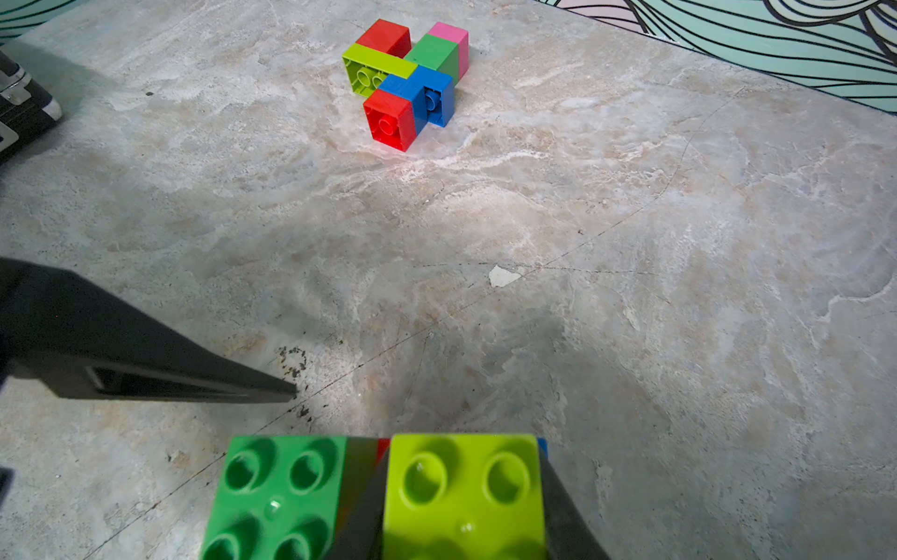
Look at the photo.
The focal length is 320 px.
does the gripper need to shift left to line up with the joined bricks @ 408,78 yes
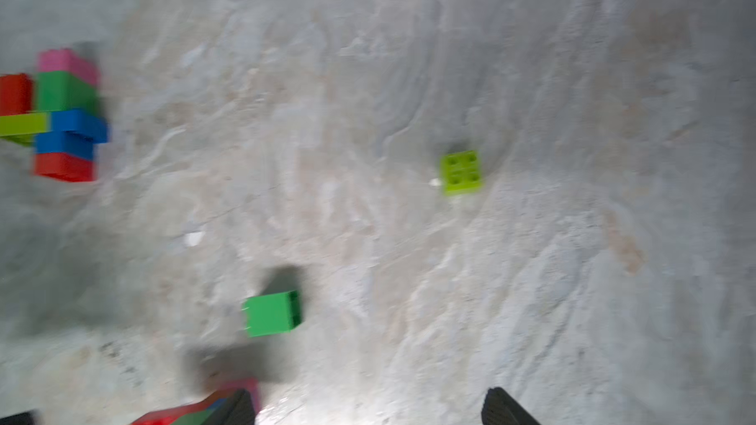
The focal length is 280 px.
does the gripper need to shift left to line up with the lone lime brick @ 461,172 no
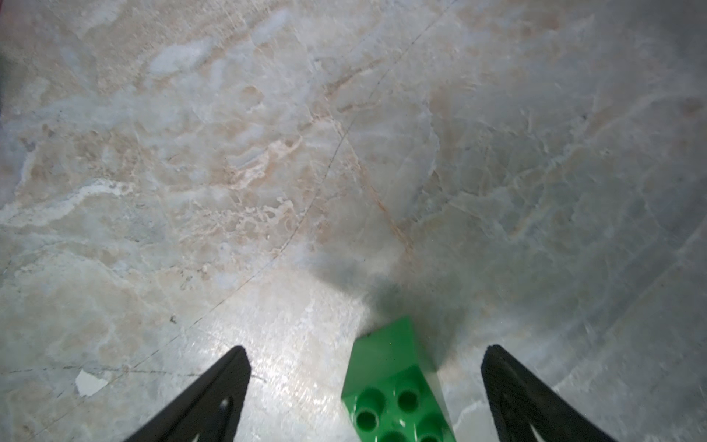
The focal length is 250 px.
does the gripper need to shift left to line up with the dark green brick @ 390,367 no
